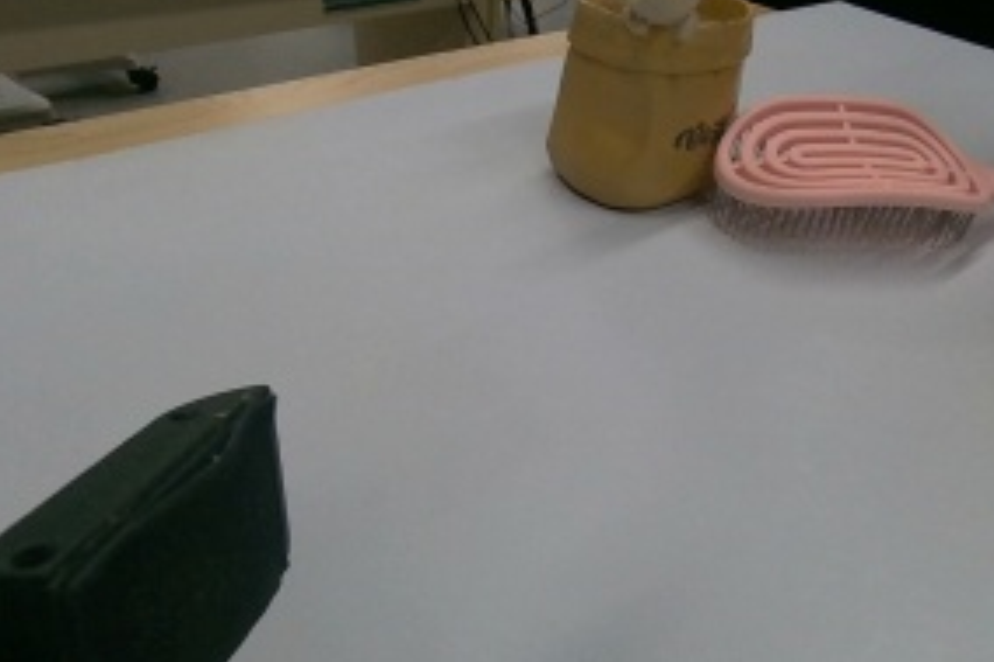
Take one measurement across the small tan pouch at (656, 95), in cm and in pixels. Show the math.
True size ≈ 7.4 cm
Opposite edges: (560, 76), (731, 110)
Apparent size = √((731 - 560)² + (110 - 76)²) = 174 px
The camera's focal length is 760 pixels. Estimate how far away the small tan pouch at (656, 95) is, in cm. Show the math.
Distance from the camera = focal length × true size / apparent size = 760 × 7.4 / 174 = 32.3 cm
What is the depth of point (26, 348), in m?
0.235
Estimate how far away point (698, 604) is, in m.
0.182
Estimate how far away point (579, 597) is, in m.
0.181
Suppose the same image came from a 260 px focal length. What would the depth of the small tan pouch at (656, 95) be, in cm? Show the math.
Distance from the camera = focal length × true size / apparent size = 260 × 7.4 / 174 = 11.1 cm
